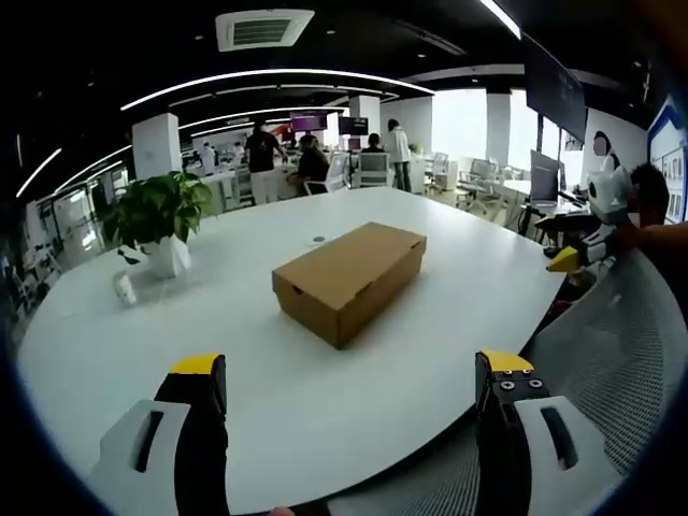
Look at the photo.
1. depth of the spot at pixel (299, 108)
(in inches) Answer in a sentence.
The z-distance from the camera to the spot at pixel (299, 108) is 229in.
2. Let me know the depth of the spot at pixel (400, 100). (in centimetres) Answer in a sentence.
The spot at pixel (400, 100) is at a depth of 559cm.
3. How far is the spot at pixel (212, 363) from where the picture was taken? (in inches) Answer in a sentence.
Along the camera's viewing axis, the spot at pixel (212, 363) is 3in out.
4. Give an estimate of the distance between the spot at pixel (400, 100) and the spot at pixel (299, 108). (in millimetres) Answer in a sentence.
The vector from the spot at pixel (400, 100) to the spot at pixel (299, 108) has a length of 3106mm.
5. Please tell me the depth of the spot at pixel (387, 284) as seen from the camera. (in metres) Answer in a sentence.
In this image, the depth of the spot at pixel (387, 284) is roughly 0.39m.
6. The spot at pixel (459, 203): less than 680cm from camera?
yep
